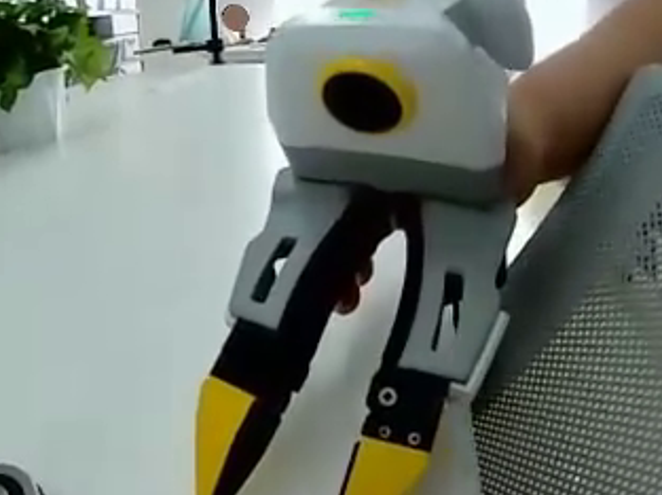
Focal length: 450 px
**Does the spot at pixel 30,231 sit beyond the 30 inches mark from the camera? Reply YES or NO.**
NO

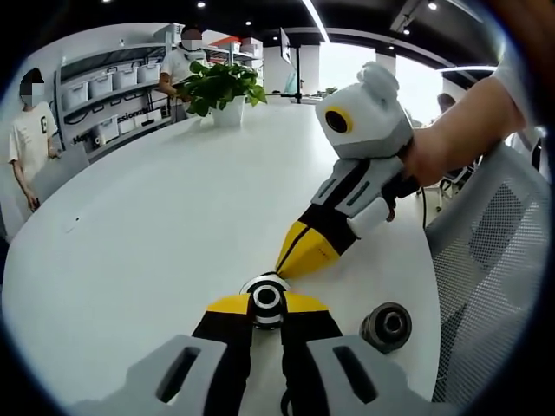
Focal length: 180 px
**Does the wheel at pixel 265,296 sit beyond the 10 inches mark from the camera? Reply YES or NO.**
NO

